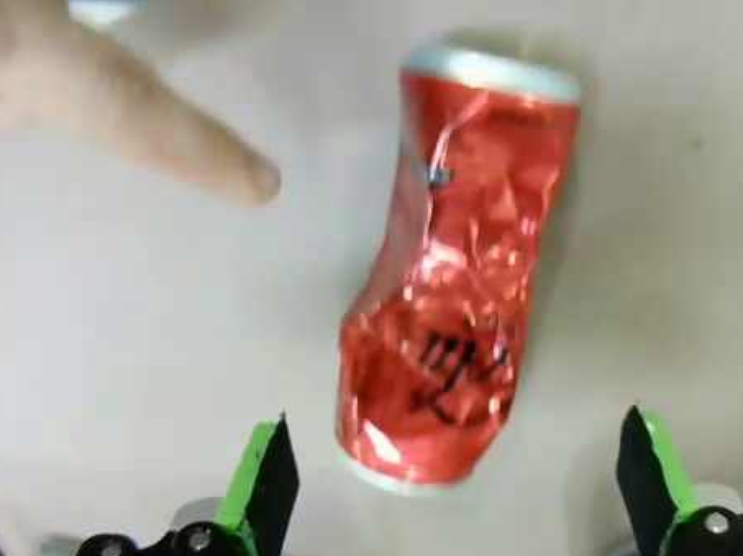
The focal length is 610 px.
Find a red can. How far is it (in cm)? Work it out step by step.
Pixel: (458, 278)
Edges: (379, 253), (531, 289)
Apparent size = sqrt((531 - 379)^2 + (289 - 253)^2) = 156 px
True size: about 4.3 cm
Depth = focal length * true size / apparent size = 610 * 4.3 / 156 = 16.8 cm
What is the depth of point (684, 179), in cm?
17.7
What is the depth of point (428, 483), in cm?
17.7
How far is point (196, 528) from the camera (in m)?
0.095
